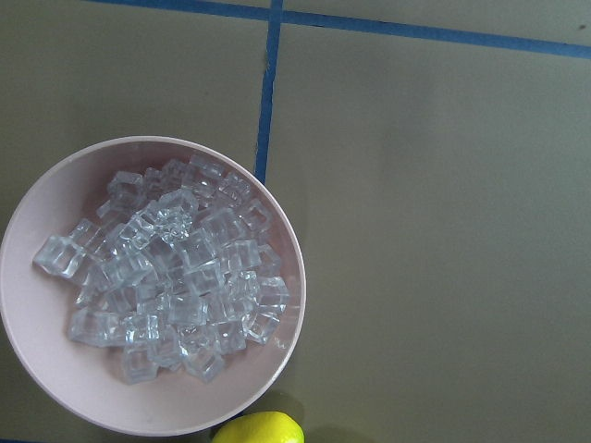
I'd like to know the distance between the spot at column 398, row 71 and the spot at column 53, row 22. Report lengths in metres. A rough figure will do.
The vector from the spot at column 398, row 71 to the spot at column 53, row 22 has a length of 0.29 metres.
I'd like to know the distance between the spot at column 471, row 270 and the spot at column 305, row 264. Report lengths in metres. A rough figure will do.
The vector from the spot at column 471, row 270 to the spot at column 305, row 264 has a length of 0.15 metres.
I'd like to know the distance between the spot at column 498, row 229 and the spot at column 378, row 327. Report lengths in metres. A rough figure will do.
The vector from the spot at column 498, row 229 to the spot at column 378, row 327 has a length of 0.14 metres.
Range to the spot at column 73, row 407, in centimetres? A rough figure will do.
The spot at column 73, row 407 is at a depth of 29 centimetres.
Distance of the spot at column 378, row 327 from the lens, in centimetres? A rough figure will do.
The depth of the spot at column 378, row 327 is 38 centimetres.
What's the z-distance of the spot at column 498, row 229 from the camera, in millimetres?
In this image, the depth of the spot at column 498, row 229 is roughly 378 millimetres.
